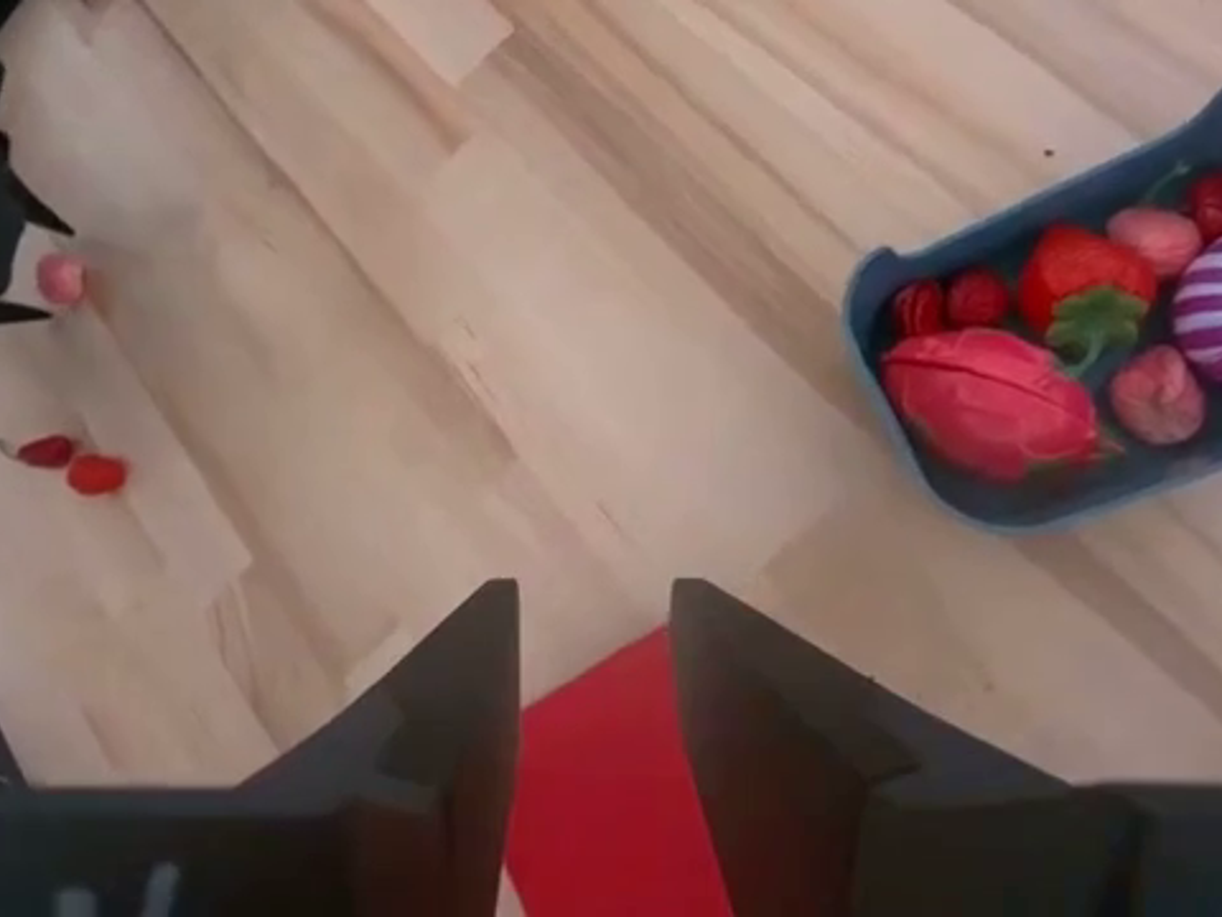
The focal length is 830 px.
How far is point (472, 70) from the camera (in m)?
0.407
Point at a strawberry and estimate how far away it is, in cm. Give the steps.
Location: (1090, 268)
Edge pixels: (1059, 347), (1111, 242)
Span in pixels = sqrt((1111 - 1059)^2 + (347 - 242)^2) = 117 px
Real span: about 3.7 cm
Distance from the camera = focal length * real span / span in pixels = 830 * 3.7 / 117 = 26.2 cm
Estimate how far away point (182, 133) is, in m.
0.472
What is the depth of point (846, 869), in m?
0.062
